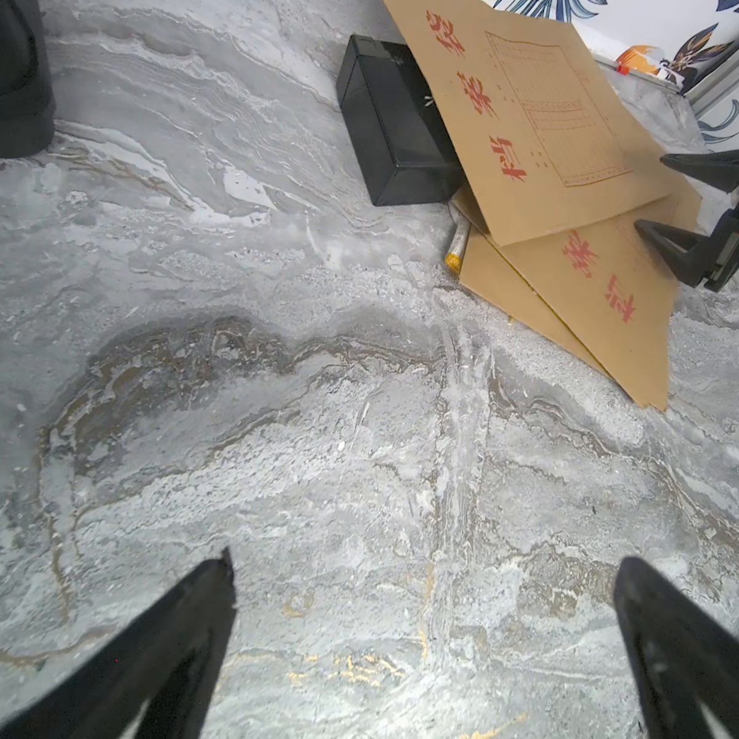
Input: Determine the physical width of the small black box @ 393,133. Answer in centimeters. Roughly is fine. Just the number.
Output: 7
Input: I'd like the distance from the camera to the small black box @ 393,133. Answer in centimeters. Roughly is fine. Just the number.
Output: 28
